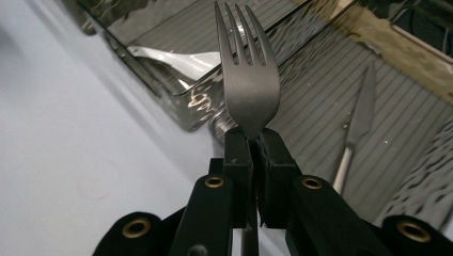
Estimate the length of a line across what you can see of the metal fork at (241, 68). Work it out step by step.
Physical size ~ 2.6 cm
Endpoints: (222, 71), (276, 65)
Size in the image = sqrt((276 - 222)**2 + (71 - 65)**2) = 54 px
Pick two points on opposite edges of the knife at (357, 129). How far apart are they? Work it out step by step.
Physical size ~ 1.8 cm
Endpoints: (350, 127), (366, 132)
Size in the image = sqrt((366 - 350)**2 + (132 - 127)**2) = 17 px
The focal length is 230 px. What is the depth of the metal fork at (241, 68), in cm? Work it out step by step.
Depth = focal length * physical size / size in the image = 230 * 2.6 / 54 = 11.1 cm
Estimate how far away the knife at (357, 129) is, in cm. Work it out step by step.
Depth = focal length * physical size / size in the image = 230 * 1.8 / 17 = 24.4 cm
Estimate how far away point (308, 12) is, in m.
0.234
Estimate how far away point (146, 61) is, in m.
0.277
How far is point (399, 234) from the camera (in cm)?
5.4
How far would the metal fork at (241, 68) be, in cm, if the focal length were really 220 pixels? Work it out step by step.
Depth = focal length * physical size / size in the image = 220 * 2.6 / 54 = 10.6 cm
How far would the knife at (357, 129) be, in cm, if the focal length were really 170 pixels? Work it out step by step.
Depth = focal length * physical size / size in the image = 170 * 1.8 / 17 = 18.0 cm
